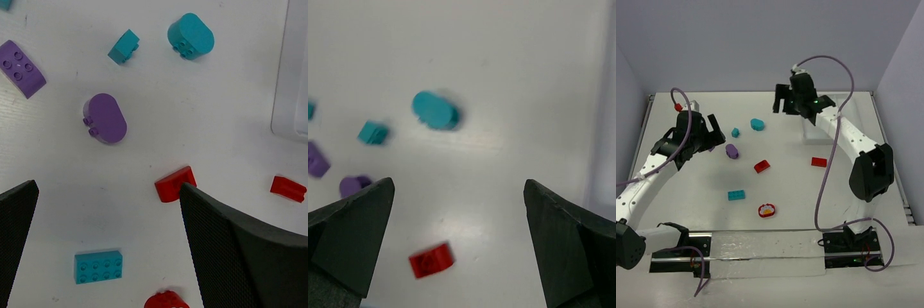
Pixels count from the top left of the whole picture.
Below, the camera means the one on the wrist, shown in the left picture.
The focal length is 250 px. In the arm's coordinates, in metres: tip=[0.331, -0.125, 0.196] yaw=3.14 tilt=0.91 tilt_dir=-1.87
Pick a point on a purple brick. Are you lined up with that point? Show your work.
Purple brick: at (17, 59)
Where the gripper would land if lowered straight down: (63, 165)
Offset right in the image ≈ -0.054 m
Offset up in the image ≈ 0.120 m
Image right, in the arm's axes = (cos(yaw), sin(yaw)) = (cos(3.14), sin(3.14)) = (-1.000, 0.002)
Image up, in the arm's axes = (-sin(yaw), cos(yaw)) = (-0.002, -1.000)
Move = offset right * image right + offset up * image up = -0.054 * (-1.000, 0.002) + 0.120 * (-0.002, -1.000) = (0.054, -0.120) m
New position = tip + move = (0.331, -0.125) + (0.054, -0.120) = (0.385, -0.245) m
Length of the move = sqrt(0.054^2 + (-0.120)^2) = 0.132 m
Lined up (within 0.02 m)? 0.132 >= 0.02, so no
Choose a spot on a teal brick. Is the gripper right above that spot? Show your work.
Teal brick: at (98, 266)
Where the gripper would land if lowered straight down: (63, 165)
Offset right in the image ≈ 0.042 m
Offset up in the image ≈ -0.131 m
Image right, in the arm's axes = (cos(yaw), sin(yaw)) = (cos(3.14), sin(3.14)) = (-1.000, 0.002)
Image up, in the arm's axes = (-sin(yaw), cos(yaw)) = (-0.002, -1.000)
Move = offset right * image right + offset up * image up = 0.042 * (-1.000, 0.002) + (-0.131) * (-0.002, -1.000) = (-0.042, 0.131) m
New position = tip + move = (0.331, -0.125) + (-0.042, 0.131) = (0.289, 0.006) m
Length of the move = sqrt((-0.042)^2 + 0.131^2) = 0.138 m
Lined up (within 0.02 m)? 0.138 >= 0.02, so no
